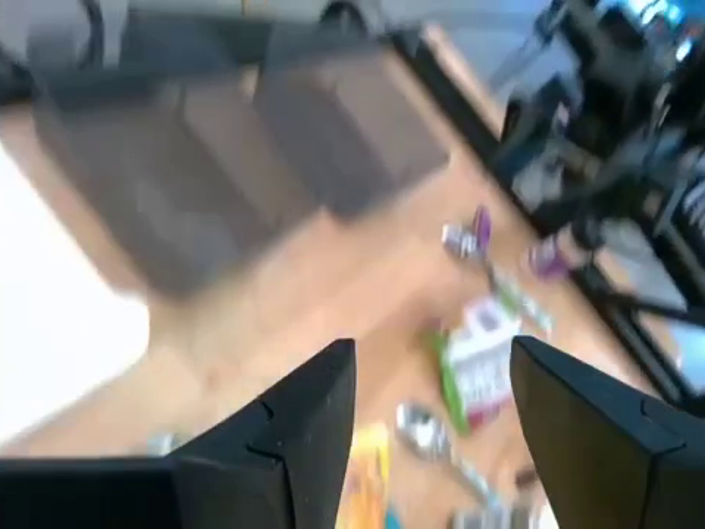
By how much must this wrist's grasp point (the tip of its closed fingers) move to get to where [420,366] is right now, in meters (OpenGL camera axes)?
(0.051, -0.082, -0.363)

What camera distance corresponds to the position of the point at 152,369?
0.339 m

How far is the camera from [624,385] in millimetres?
75

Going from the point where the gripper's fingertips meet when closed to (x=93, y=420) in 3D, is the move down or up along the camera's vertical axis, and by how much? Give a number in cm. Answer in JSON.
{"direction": "down", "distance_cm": 7.8}

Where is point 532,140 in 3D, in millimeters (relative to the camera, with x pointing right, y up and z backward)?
(167, 115, -430)

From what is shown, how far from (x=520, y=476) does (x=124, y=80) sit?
0.523 metres

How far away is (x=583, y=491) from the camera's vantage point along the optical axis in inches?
2.83

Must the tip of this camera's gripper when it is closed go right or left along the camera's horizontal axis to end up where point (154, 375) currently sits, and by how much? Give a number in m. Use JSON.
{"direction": "left", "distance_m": 0.154}

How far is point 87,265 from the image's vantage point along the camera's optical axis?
343mm

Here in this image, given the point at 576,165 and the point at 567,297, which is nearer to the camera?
the point at 576,165

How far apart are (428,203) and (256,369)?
321 mm

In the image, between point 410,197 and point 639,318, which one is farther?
point 639,318

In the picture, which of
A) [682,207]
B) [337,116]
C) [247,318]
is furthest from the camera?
[682,207]

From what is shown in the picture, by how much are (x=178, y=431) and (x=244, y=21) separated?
0.433 metres

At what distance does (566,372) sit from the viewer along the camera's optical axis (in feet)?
0.266

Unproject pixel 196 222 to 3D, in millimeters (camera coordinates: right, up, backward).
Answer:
(-130, 35, -409)

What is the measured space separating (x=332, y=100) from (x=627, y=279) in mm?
593

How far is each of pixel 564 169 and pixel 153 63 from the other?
0.387 meters

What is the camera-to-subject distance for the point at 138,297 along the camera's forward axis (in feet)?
1.167

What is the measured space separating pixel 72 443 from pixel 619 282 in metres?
0.787

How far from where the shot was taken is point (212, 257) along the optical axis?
40.2 cm

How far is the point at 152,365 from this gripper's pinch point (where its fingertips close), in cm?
28.4

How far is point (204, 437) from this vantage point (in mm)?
65

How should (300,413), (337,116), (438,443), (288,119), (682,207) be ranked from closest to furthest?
(300,413), (438,443), (288,119), (337,116), (682,207)

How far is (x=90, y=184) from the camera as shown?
14.76 inches

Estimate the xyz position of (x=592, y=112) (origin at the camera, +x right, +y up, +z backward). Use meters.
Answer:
(0.214, 0.135, -0.409)
